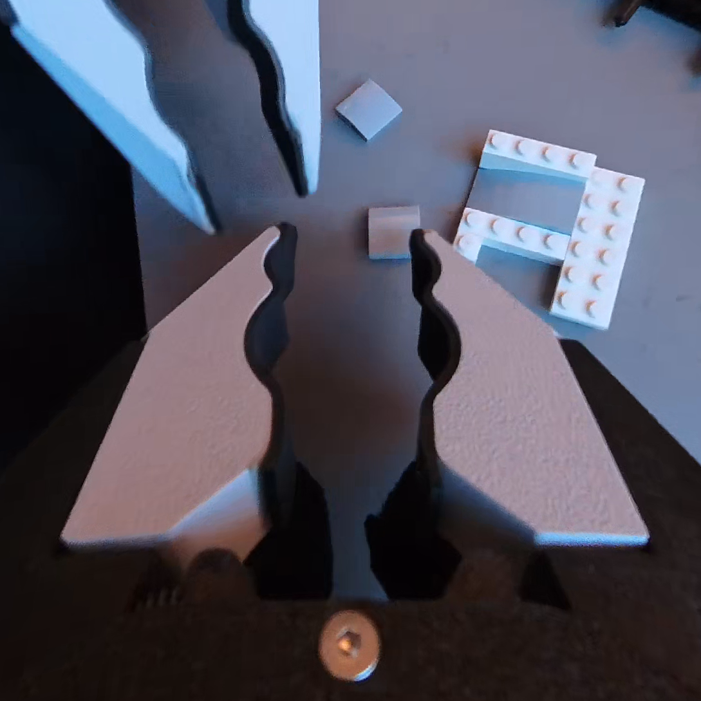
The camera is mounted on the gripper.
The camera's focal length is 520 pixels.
1. What depth would a depth sensor at the camera report for the spot at pixel <147, 120>?
121 mm.
2. What's the depth of the spot at pixel <264, 138> in this frame?
174 mm.
3. From the camera's point of view, is the spot at pixel <445, 88> more than 400 mm away? Return a boolean.
False
4. Determine whether the spot at pixel <170, 577> is positioned at a distance of less than 100 mm from the camera. Return a boolean.
True
5. How much greater is the camera distance to the spot at pixel <460, 217> than to the spot at pixel <674, 537>?
96 mm.
6. Let me know whether the spot at pixel <82, 230> is farther from the camera than 400 mm. Return a boolean.
False
7. How far from the spot at pixel <674, 537> is the spot at pixel <147, 120>?
131 mm.
